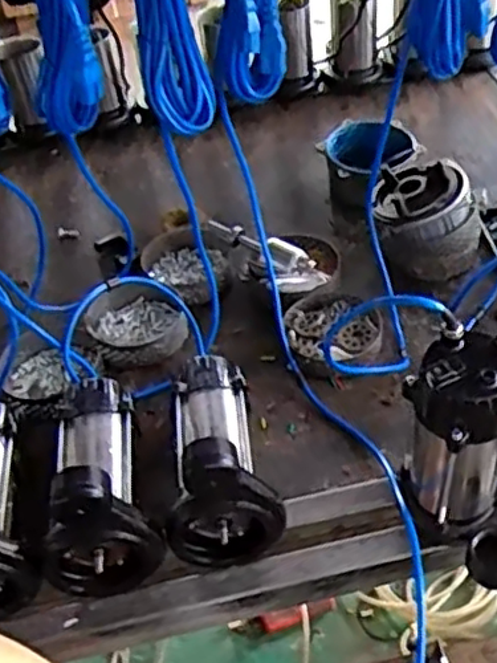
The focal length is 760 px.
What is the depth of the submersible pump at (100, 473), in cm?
82.5
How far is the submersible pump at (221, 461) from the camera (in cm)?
83.8
